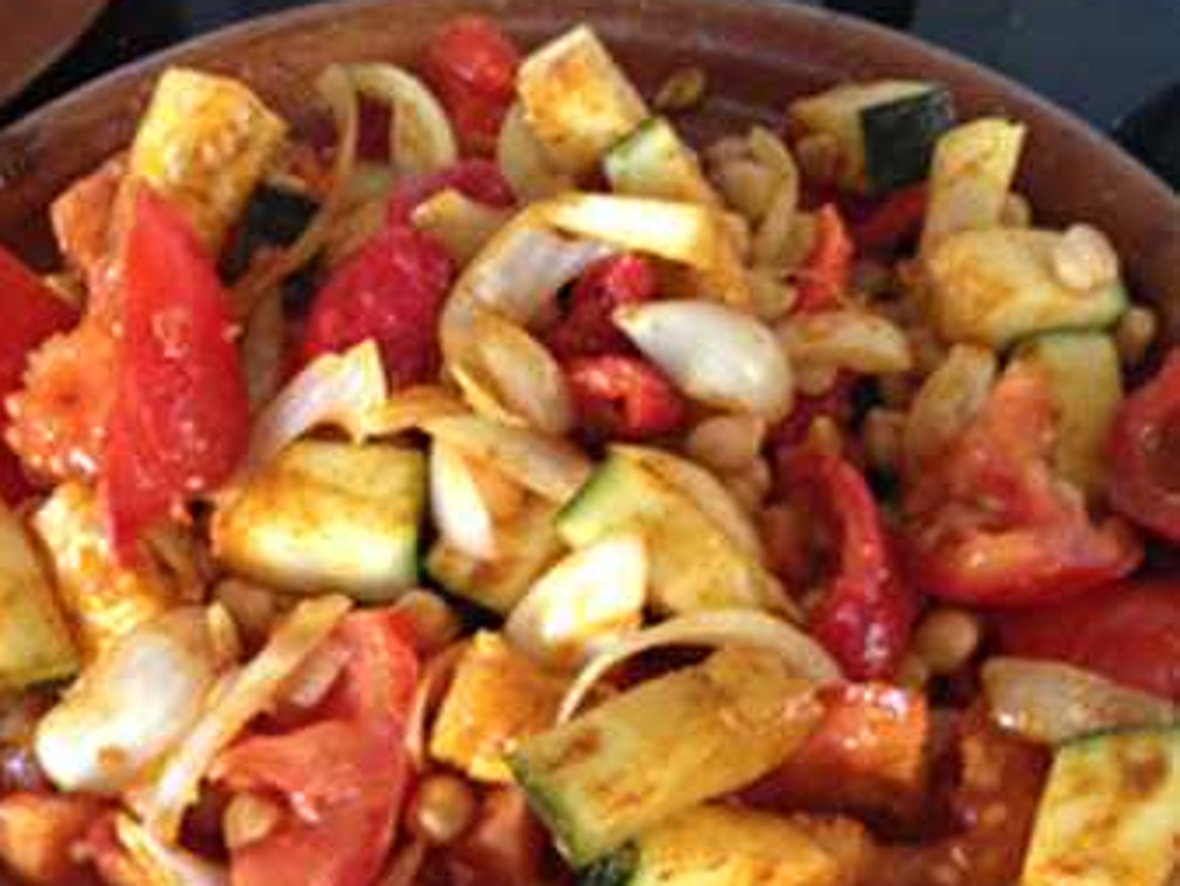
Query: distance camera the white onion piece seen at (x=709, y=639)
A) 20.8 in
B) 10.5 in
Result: A
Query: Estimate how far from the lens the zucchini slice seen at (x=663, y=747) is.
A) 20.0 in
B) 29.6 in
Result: A
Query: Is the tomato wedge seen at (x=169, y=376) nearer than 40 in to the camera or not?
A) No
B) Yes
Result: B
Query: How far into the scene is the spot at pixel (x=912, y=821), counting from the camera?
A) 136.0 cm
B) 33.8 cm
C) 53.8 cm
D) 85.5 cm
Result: C
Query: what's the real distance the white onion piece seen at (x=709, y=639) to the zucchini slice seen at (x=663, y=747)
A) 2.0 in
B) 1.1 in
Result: B
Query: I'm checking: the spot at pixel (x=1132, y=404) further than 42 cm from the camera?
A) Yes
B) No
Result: A
